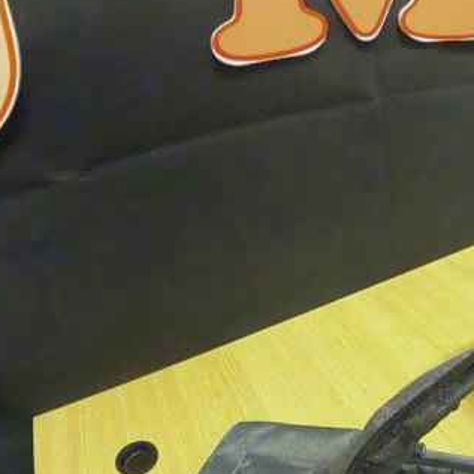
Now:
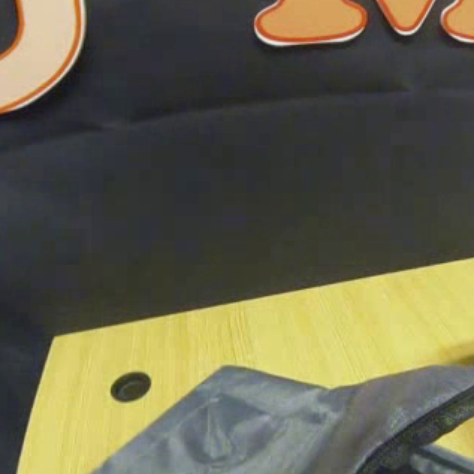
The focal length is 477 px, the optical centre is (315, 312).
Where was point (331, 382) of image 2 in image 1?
[356, 418]
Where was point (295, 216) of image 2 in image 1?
[272, 247]
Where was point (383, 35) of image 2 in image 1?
[344, 42]
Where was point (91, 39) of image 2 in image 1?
[28, 80]
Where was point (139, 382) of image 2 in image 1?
[144, 451]
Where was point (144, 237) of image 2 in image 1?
[116, 295]
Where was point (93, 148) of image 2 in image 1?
[45, 206]
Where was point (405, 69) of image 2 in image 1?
[368, 76]
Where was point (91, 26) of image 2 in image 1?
[27, 64]
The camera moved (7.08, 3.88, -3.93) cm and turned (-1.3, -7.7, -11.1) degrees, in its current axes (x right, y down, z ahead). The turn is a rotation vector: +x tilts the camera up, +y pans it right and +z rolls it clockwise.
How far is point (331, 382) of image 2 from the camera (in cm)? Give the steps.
Match in image 1: (356, 418)
Lens distortion: too large to triangulate
Depth ≈ 56.7 cm
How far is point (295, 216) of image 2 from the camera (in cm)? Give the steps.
Match in image 1: (272, 247)
Lens distortion: too large to triangulate
Depth ≈ 61.4 cm
